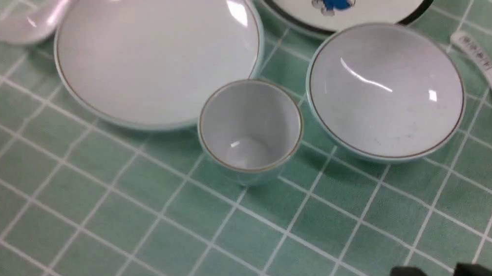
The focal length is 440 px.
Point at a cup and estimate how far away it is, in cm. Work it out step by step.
Location: (251, 117)
Edge pixels: (219, 169), (278, 87)
Span in the image = √((278 − 219)² + (169 − 87)²) = 101 px
Physical span ≈ 7.5 cm
Distance = focal length × physical span / span in the image = 440 × 7.5 / 101 = 32.7 cm
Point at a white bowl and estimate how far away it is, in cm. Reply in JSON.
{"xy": [386, 95], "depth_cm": 40.9}
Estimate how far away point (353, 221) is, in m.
0.371
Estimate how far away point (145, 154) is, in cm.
37.9
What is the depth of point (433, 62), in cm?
38.3
